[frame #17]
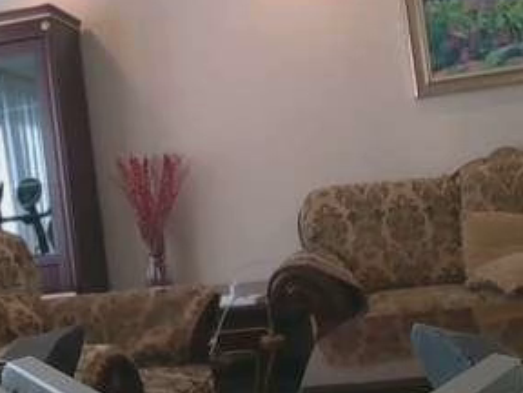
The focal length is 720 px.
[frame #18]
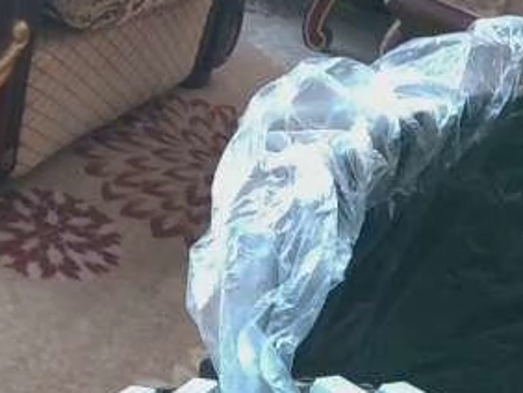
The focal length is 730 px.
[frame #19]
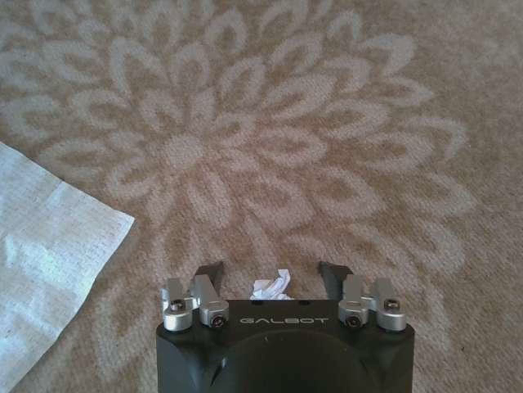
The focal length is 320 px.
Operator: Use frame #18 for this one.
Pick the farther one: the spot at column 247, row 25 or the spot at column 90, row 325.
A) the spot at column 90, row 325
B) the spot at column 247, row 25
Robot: B
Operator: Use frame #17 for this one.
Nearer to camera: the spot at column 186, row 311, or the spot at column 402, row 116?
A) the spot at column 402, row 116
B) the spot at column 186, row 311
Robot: B
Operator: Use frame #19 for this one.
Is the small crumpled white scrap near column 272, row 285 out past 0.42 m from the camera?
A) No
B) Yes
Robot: A
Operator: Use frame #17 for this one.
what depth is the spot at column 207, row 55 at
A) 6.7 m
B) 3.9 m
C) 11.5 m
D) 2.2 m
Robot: B
